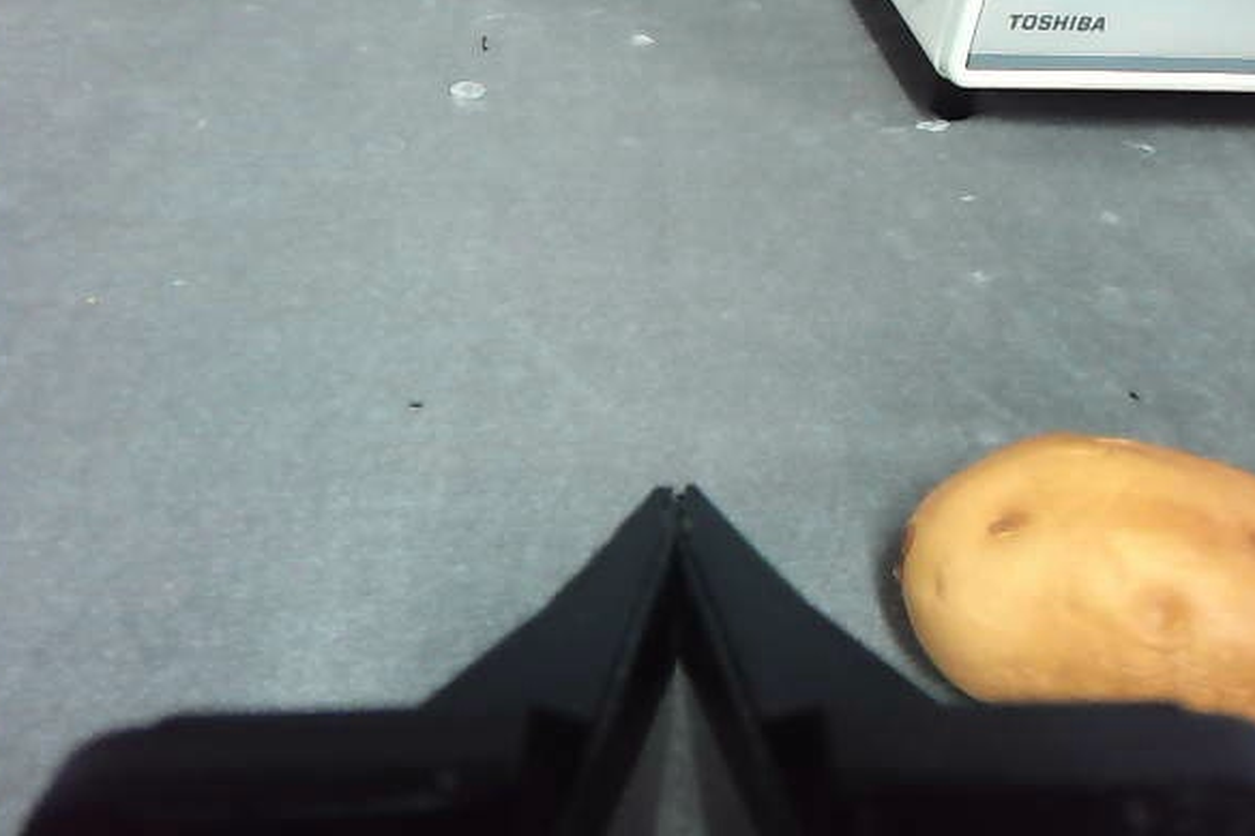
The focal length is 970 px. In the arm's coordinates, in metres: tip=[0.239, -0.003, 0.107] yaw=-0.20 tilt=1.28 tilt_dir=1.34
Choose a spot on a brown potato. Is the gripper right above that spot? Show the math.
Brown potato: at (1080, 566)
Spot straight below the gripper: below the image
Offset right in the image ≈ 0.080 m
Offset up in the image ≈ 0.041 m
Image right, in the arm's axes = (cos(yaw), sin(yaw)) = (cos(-0.20), sin(-0.20)) = (0.980, -0.199)
Image up, in the arm's axes = (-sin(yaw), cos(yaw)) = (0.199, 0.980)
Move = offset right * image right + offset up * image up = 0.080 * (0.980, -0.199) + 0.041 * (0.199, 0.980) = (0.087, 0.024) m
Goal = tip + move = (0.239, -0.003) + (0.087, 0.024) = (0.326, 0.021) m
Length of the move = sqrt(0.087^2 + 0.024^2) = 0.090 m
Lined up (within 0.02 m)? 0.090 >= 0.02, so no
